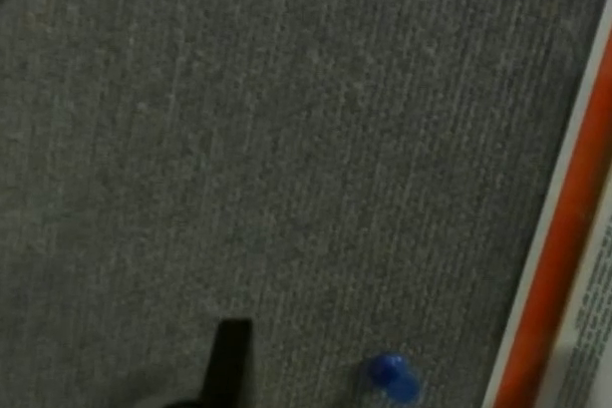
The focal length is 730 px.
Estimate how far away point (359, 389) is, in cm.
18.7
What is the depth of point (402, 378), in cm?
17.0
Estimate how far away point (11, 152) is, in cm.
18.5
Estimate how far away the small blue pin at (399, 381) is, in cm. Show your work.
Physical size ≈ 1.4 cm
Endpoints: (375, 357), (416, 398)
Size in the image = √((416 - 375)² + (398 - 357)²) = 58 px
Depth = focal length × physical size / size in the image = 730 × 1.4 / 58 = 17.6 cm
